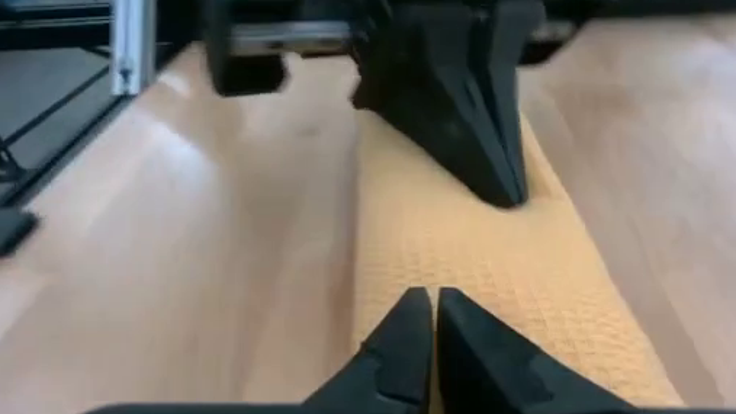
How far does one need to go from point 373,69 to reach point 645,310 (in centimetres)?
13.9

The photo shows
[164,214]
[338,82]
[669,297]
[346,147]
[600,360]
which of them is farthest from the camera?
[338,82]

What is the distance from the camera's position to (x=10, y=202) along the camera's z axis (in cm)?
23.4

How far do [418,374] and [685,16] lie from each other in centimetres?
44.1

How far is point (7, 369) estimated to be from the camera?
0.157 meters

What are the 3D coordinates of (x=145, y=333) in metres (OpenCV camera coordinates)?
(-0.077, 0.044, 0.165)

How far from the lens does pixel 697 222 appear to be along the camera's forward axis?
0.188m

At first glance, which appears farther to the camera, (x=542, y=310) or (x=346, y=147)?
(x=346, y=147)

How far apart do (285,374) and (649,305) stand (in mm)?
125

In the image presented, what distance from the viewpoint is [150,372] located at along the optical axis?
15.2 centimetres

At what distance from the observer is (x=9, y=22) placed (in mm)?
434

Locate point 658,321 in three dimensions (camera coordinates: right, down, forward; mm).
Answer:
(97, 38, 152)

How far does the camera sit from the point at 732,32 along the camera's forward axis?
1.133ft

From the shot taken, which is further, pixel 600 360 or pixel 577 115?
pixel 577 115

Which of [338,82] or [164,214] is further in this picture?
[338,82]

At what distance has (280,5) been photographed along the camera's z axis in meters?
0.177

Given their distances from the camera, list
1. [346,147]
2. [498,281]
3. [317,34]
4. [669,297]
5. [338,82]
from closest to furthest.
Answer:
1. [498,281]
2. [669,297]
3. [317,34]
4. [346,147]
5. [338,82]

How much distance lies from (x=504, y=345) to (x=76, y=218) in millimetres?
216

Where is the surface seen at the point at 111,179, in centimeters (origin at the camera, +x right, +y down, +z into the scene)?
(-13.1, -1.4, 24.6)

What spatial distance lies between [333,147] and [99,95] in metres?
0.185

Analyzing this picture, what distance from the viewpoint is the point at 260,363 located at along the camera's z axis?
5.98 inches

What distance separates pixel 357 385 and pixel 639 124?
25.5 centimetres

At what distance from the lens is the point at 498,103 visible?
17.9 cm
